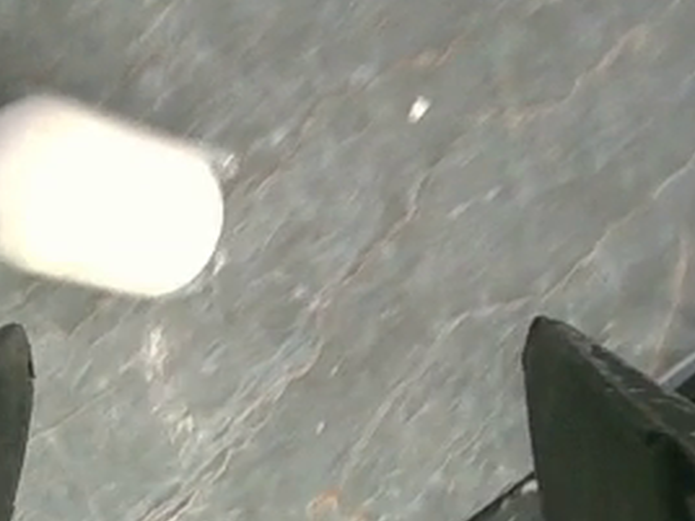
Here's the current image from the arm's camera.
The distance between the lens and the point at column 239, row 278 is 28.7 centimetres.
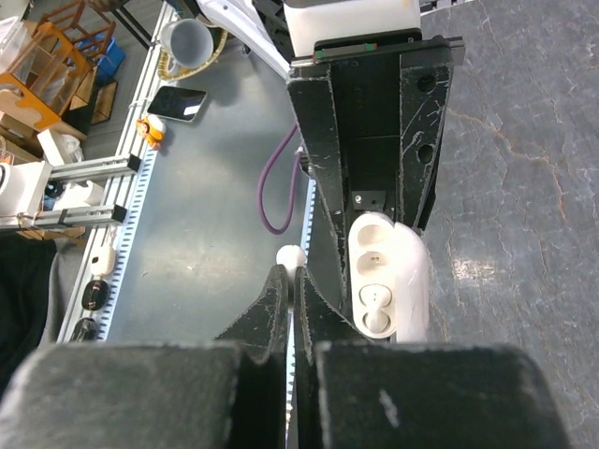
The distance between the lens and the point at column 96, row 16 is 263.2 centimetres.
